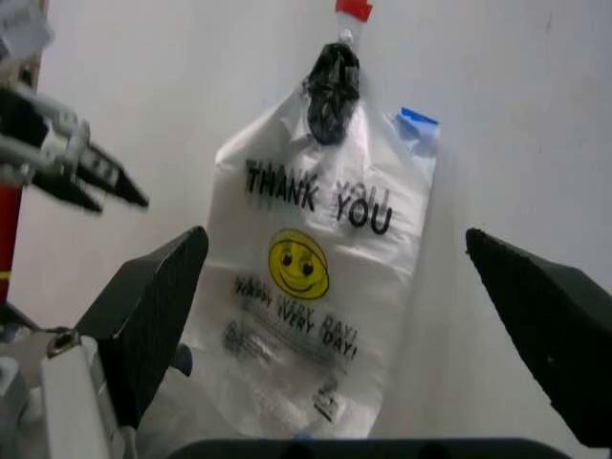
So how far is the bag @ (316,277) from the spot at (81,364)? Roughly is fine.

38 centimetres

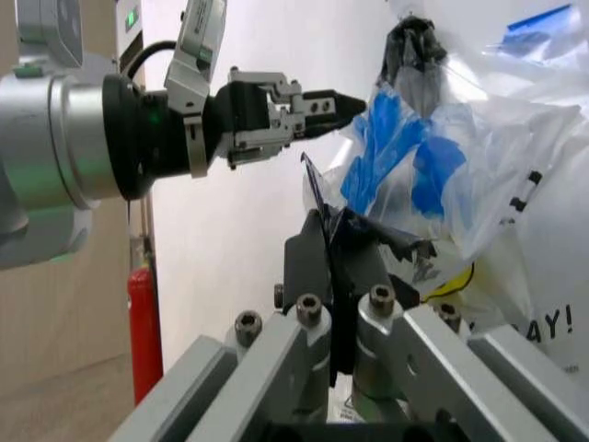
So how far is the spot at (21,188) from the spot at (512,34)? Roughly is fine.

46 centimetres

